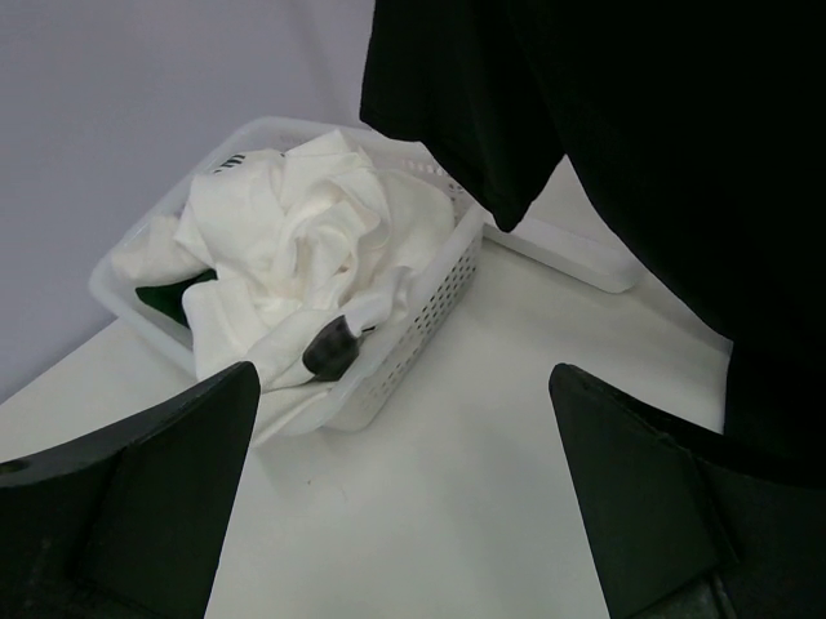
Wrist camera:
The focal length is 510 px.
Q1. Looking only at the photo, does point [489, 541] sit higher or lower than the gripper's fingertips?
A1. lower

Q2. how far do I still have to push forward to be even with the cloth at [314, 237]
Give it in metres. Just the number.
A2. 0.192

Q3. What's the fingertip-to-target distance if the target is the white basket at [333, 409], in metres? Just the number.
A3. 0.173

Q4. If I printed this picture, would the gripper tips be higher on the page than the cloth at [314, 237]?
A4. no

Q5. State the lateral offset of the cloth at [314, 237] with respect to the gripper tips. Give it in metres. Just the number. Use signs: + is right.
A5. -0.071

